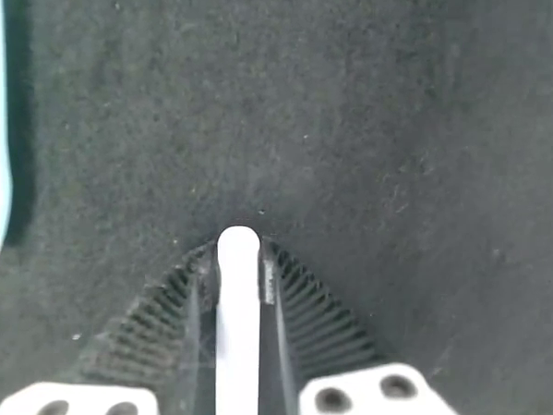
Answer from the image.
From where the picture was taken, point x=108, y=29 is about 99mm away.
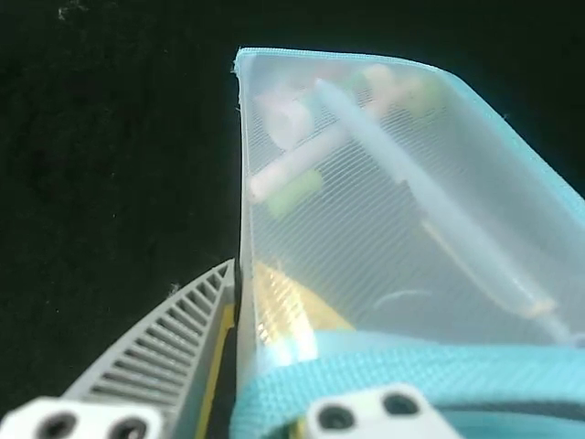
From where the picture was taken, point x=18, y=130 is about 238mm away.
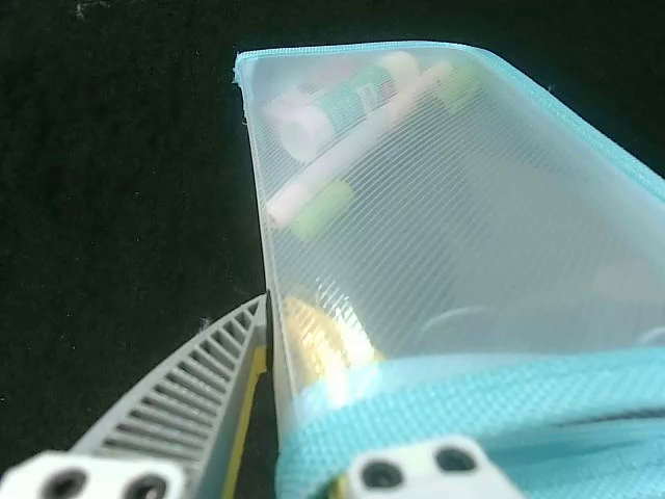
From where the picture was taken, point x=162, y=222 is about 233mm away.
